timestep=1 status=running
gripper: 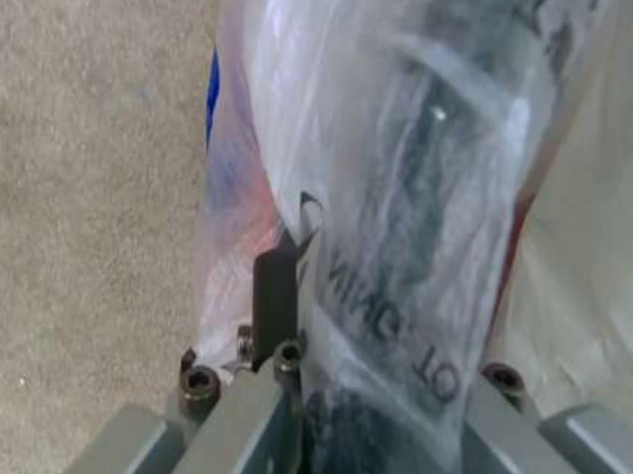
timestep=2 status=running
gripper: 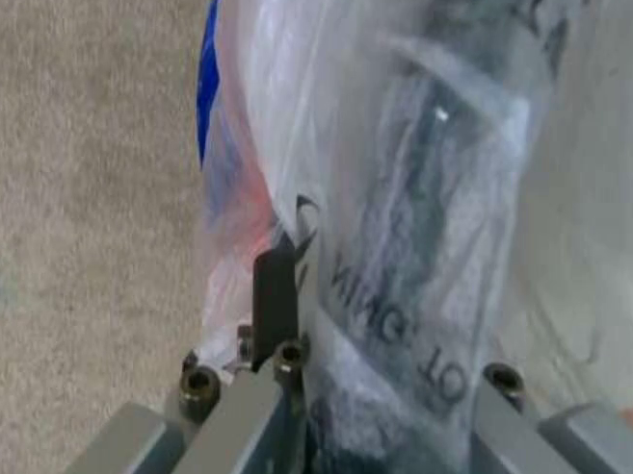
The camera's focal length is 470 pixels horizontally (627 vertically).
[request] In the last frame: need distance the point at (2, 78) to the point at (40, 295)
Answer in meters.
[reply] Approximately 0.128 metres.
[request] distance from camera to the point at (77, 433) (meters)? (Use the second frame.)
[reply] Approximately 0.370 metres.
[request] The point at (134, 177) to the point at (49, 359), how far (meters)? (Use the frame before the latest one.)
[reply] Approximately 0.132 metres.
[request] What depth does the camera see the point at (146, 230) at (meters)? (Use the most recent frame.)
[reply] Approximately 0.378 metres.
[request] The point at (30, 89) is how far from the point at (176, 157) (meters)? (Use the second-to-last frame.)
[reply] Approximately 0.121 metres.
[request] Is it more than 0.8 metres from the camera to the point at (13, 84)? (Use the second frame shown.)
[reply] No.
